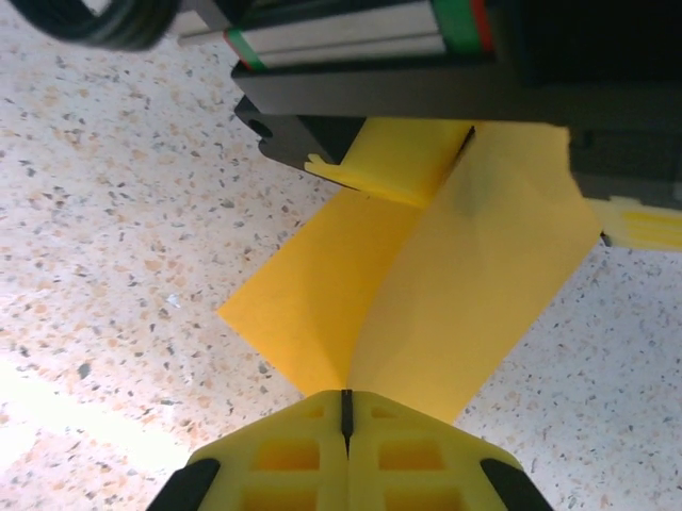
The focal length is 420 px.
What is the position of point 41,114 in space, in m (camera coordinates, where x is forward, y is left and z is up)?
(0.136, 0.099, 0.048)

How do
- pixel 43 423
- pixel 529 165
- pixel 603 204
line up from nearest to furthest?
1. pixel 603 204
2. pixel 43 423
3. pixel 529 165

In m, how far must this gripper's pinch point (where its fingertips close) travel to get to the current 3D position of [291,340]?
0.064

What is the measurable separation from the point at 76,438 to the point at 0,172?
0.090 m

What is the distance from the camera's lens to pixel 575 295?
18.3 centimetres

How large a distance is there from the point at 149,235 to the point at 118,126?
1.53 inches

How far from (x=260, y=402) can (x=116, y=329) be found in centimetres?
5.5

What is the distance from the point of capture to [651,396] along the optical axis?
19.2cm

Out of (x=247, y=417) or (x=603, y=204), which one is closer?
(x=603, y=204)

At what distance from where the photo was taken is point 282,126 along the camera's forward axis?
0.084 meters

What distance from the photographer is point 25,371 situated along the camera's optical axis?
0.133 m

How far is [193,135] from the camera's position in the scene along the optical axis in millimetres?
147

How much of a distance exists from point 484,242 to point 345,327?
0.207 feet

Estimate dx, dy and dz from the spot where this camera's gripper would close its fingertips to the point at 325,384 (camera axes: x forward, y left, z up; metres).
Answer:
(0.063, 0.008, -0.012)

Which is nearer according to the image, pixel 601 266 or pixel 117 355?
pixel 117 355

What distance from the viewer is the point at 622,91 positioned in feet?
0.119

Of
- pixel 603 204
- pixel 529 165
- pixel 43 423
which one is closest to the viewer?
pixel 603 204

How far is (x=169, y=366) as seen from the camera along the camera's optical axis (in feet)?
0.471

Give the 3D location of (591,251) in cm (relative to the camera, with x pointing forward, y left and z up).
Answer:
(18.6, -11.2, 0.4)

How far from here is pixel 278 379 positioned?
0.152 meters

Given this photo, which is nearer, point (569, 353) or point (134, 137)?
point (134, 137)

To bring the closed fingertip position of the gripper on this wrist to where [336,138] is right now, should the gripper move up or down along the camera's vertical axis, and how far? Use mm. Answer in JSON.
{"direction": "up", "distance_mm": 60}

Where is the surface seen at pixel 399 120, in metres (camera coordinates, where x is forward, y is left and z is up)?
(0.099, -0.013, 0.033)

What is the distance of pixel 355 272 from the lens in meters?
0.159

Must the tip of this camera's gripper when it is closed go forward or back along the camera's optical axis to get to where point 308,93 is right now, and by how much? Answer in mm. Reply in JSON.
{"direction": "back", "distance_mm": 31}

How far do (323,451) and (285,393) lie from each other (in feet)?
0.301

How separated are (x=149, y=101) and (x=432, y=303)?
125 mm
